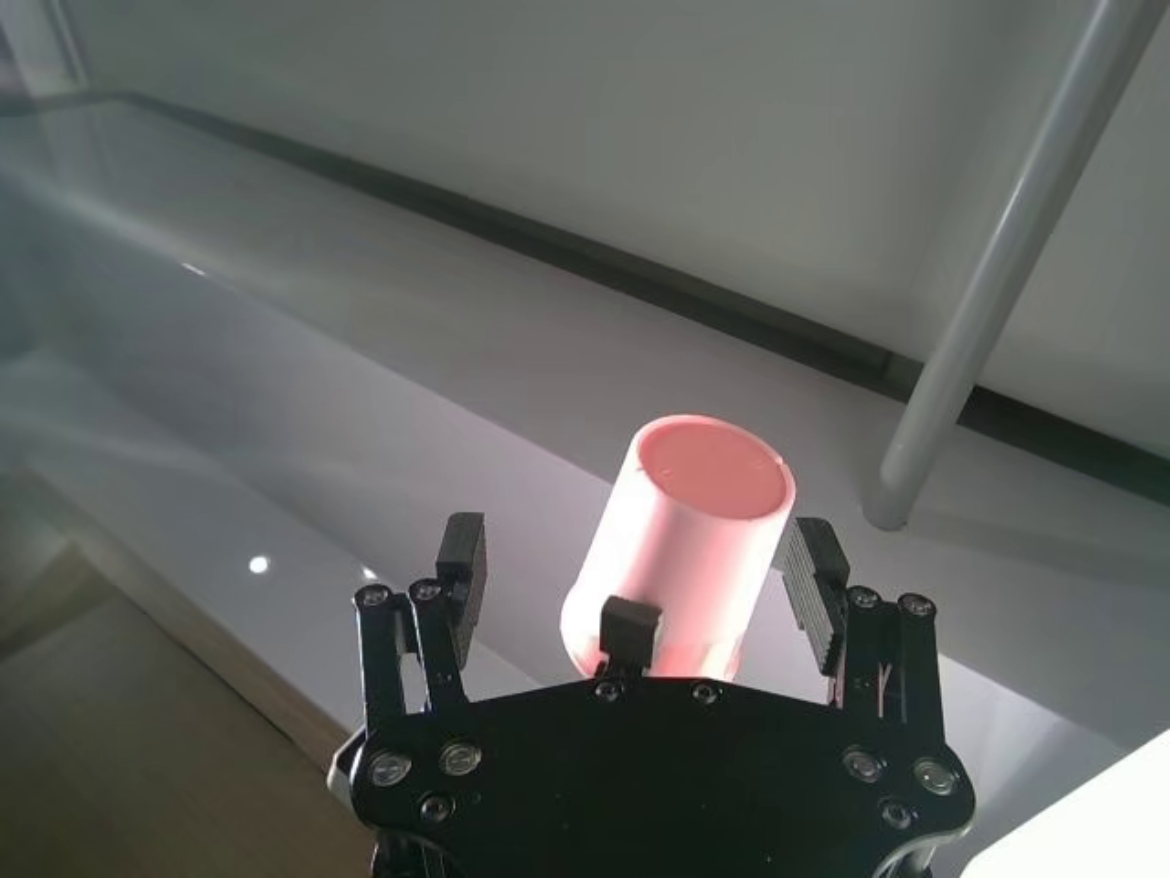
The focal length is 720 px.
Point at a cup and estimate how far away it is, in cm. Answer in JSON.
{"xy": [693, 538], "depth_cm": 21.2}
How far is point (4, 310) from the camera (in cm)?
172.8
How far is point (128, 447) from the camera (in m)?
1.581
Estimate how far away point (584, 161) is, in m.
1.051
